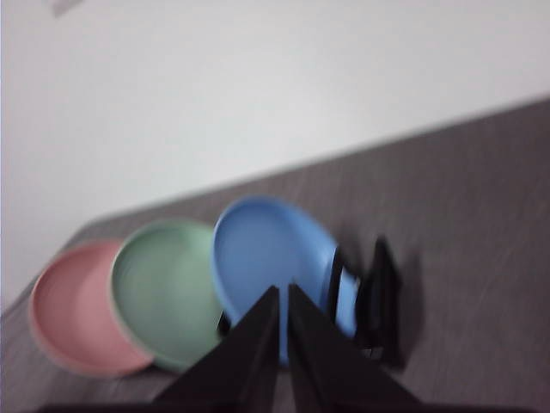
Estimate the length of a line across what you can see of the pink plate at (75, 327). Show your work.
Real size ≈ 18.2 cm
Opposite edges: (67, 251), (99, 375)
Size in pixels = sqrt((99 - 67)^2 + (375 - 251)^2) = 128 px
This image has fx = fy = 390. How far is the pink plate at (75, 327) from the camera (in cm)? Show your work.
Distance = focal length * real size / size in pixels = 390 * 18.2 / 128 = 55.5 cm
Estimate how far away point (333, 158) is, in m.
0.78
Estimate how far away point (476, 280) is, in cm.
43.1
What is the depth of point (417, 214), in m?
0.55
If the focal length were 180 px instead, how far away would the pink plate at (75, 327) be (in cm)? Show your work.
Distance = focal length * real size / size in pixels = 180 * 18.2 / 128 = 25.6 cm
